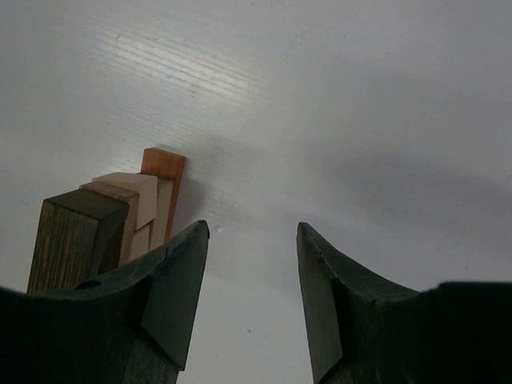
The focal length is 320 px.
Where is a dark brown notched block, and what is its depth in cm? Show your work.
Pixel: (81, 220)
Endpoints: (37, 237), (119, 252)
Span in the image = sqrt((119 - 37)**2 + (252 - 237)**2) = 83 px
Real span ~ 4.1 cm
Distance = focal length * real span / span in the image = 320 * 4.1 / 83 = 15.8 cm
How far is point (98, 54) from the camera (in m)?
0.247
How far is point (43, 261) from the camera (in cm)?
15.2
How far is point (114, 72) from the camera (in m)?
0.248
